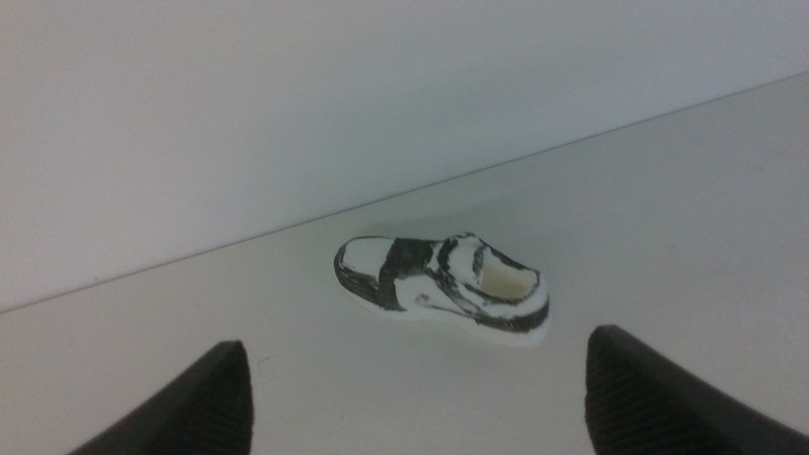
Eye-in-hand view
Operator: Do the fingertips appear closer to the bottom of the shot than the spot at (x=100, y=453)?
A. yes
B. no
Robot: B. no
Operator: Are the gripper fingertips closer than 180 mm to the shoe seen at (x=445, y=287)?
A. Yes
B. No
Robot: B. No
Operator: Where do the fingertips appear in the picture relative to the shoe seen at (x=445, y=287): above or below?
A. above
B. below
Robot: B. below
